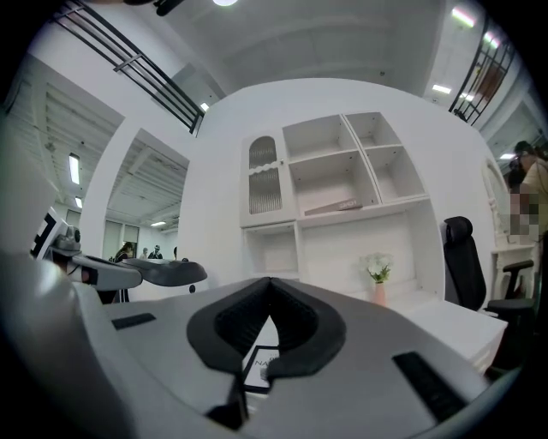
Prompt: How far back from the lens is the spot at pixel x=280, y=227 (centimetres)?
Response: 65.0

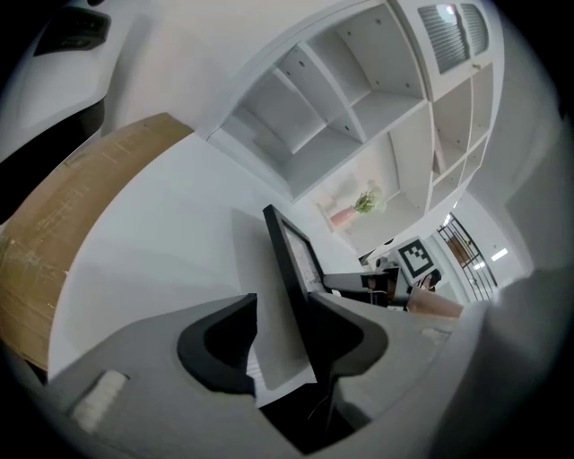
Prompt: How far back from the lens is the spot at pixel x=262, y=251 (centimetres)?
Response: 17.8

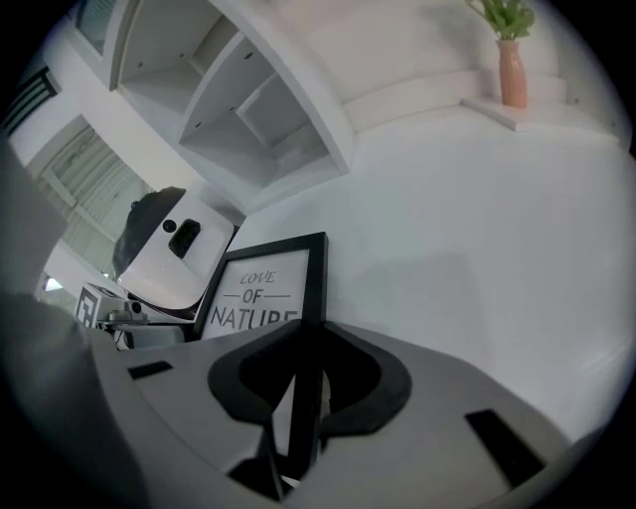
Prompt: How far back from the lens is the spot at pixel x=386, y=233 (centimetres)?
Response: 12.9

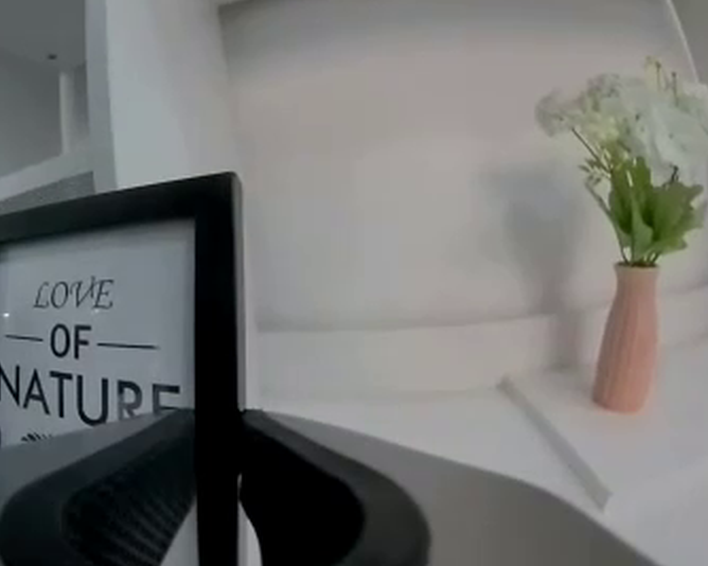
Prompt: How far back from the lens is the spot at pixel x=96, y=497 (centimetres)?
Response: 4.5

